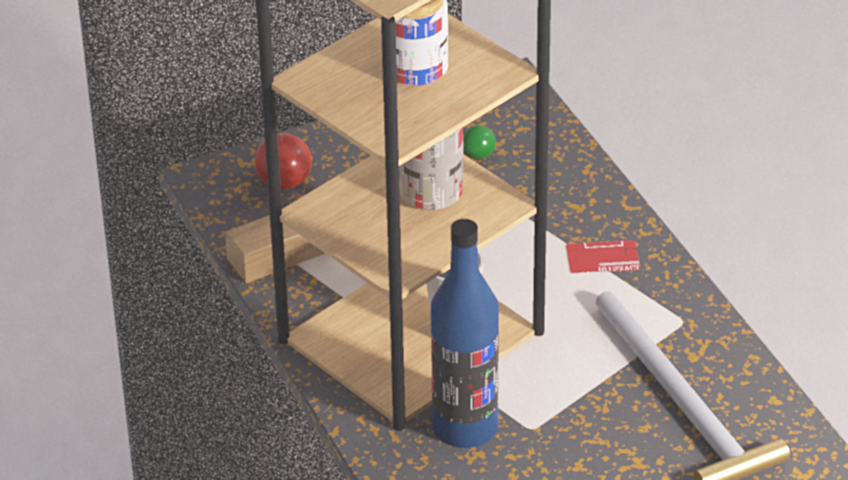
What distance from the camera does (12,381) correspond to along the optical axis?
185.13 inches

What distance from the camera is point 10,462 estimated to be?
179.61 inches

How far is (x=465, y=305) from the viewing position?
312.8 cm

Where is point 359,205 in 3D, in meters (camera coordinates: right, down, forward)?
(-0.074, -0.040, 3.275)

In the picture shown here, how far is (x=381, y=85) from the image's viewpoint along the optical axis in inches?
123.24

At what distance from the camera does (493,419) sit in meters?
3.25

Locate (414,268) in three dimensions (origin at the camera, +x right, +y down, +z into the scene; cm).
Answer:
(-1.1, 3.2, 319.2)

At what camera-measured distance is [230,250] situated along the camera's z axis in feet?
11.43

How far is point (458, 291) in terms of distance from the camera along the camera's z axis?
312.4cm

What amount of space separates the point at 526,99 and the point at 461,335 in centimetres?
66.8

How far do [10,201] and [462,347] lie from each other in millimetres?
2053

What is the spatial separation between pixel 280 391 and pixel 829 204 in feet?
3.92

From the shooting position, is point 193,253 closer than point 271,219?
No

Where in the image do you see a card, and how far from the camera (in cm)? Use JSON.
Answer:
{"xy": [602, 256], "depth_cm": 350.2}

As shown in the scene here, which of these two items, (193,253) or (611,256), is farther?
(193,253)

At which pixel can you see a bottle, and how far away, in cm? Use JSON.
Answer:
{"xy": [464, 347], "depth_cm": 315.5}

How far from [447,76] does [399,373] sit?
34.4 centimetres

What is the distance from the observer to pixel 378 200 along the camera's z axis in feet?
10.76

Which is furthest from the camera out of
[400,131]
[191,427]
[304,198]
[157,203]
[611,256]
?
[191,427]
